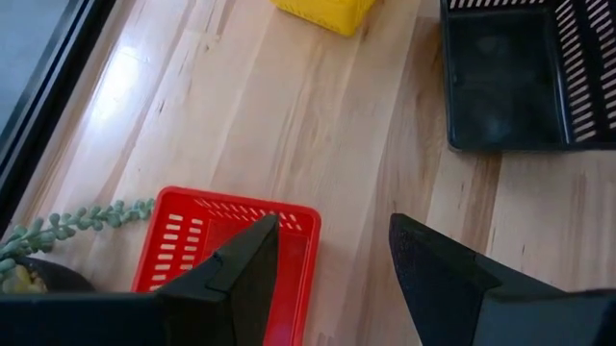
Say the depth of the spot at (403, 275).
9.4 cm
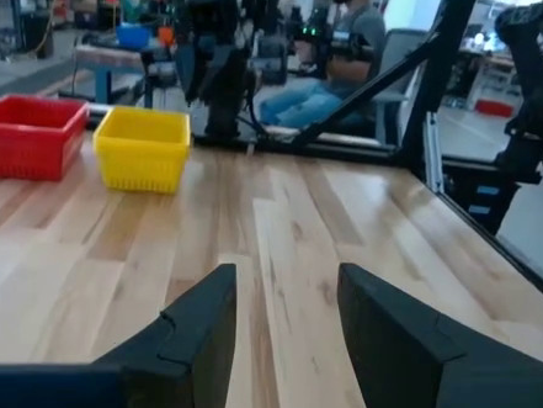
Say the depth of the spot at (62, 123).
60.7 cm
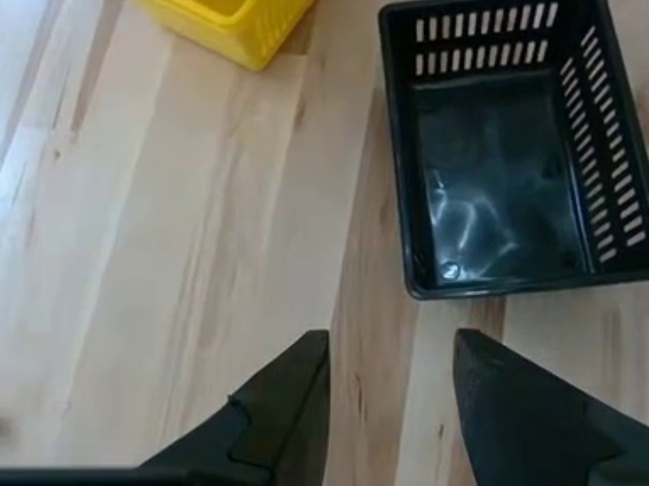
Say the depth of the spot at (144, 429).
29.0 cm
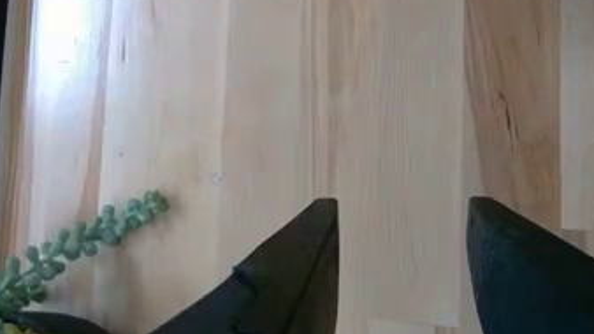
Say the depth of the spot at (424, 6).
27.7 cm
